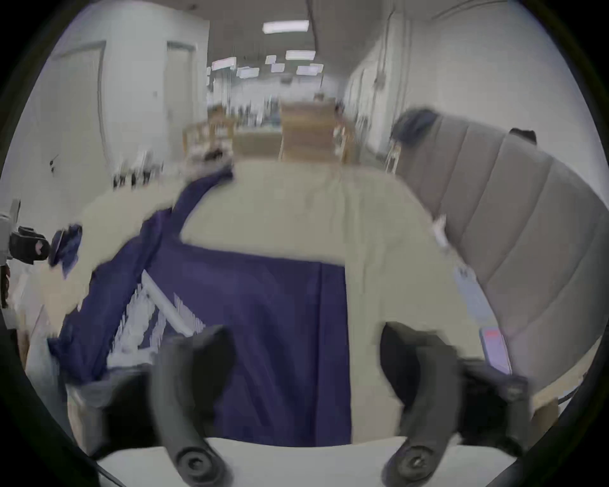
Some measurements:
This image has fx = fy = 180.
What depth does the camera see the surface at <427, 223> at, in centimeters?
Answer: 52.2 cm
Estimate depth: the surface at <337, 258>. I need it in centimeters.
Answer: 37.2 cm
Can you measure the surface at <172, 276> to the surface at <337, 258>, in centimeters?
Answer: 34.6 cm
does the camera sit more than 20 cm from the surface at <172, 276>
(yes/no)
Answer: Yes
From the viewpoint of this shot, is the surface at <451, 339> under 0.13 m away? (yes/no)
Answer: No
